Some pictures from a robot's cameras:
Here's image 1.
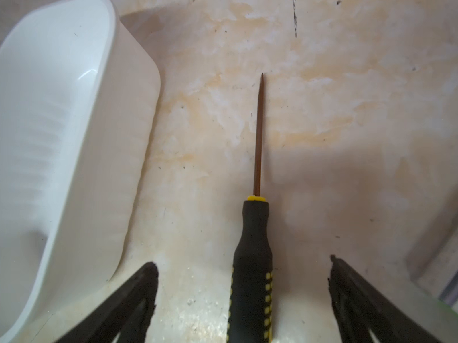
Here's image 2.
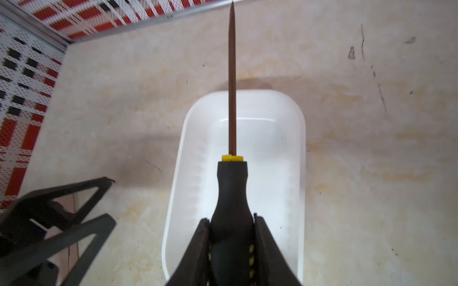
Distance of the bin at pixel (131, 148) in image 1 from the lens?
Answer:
about 167 millimeters
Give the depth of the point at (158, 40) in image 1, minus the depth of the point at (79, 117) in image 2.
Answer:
-183 millimeters
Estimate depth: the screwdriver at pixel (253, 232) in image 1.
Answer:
about 126 millimeters
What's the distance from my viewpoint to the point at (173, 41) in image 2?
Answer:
about 375 millimeters
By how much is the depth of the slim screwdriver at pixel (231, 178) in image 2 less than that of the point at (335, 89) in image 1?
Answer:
45 millimeters
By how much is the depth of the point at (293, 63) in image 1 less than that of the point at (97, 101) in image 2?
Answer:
246 millimeters
